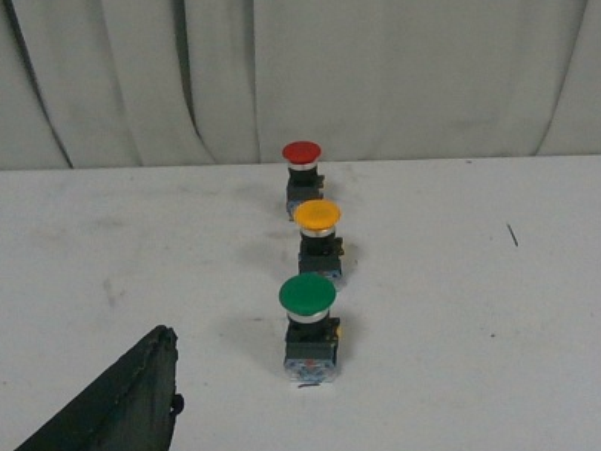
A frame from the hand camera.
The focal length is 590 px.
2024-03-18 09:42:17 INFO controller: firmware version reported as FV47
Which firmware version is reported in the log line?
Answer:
The reported firmware version is FV47.
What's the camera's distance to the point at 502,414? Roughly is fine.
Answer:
40cm
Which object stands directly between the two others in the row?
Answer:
The yellow push button.
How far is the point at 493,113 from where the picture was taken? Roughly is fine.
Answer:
65cm
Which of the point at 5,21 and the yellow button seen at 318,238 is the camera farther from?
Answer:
the point at 5,21
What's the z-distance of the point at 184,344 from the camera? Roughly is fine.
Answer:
48cm
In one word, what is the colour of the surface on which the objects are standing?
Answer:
White.
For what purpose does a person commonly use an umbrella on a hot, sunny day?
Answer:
A person commonly uses it to provide shade from the sun.
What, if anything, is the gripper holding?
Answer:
Nothing.
